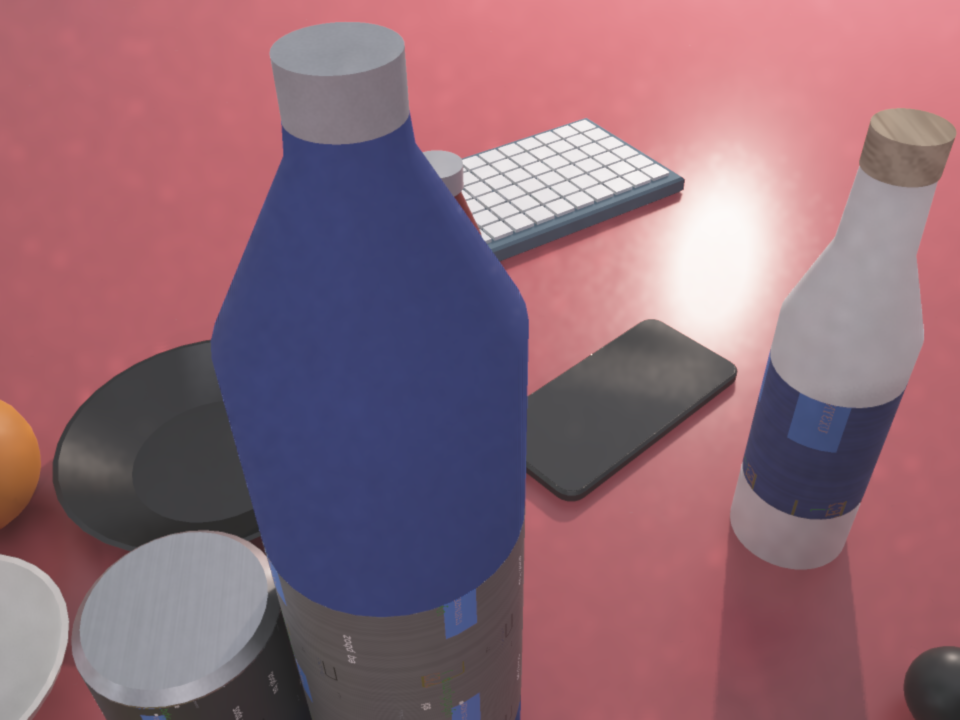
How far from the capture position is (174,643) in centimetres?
32.0

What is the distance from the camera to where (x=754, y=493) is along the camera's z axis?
45.8cm

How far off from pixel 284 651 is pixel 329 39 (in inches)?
9.01

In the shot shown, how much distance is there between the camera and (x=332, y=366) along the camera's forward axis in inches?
8.65

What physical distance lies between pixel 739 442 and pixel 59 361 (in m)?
0.44

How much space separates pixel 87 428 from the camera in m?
0.53

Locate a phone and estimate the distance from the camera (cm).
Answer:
(618, 406), 55.0 cm

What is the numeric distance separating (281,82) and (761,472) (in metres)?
0.33

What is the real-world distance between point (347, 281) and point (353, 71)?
0.155ft

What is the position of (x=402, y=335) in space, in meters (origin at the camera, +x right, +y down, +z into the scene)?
(-0.019, -0.006, 0.220)

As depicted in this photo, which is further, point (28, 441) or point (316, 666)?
point (28, 441)

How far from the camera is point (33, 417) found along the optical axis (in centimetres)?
56.4

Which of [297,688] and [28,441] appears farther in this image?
[28,441]

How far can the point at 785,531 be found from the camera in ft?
1.49

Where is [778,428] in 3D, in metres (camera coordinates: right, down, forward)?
(0.137, 0.032, 0.423)

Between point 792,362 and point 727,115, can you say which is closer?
point 792,362

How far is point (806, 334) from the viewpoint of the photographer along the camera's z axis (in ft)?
1.27

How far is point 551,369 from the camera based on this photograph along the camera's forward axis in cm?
58.9
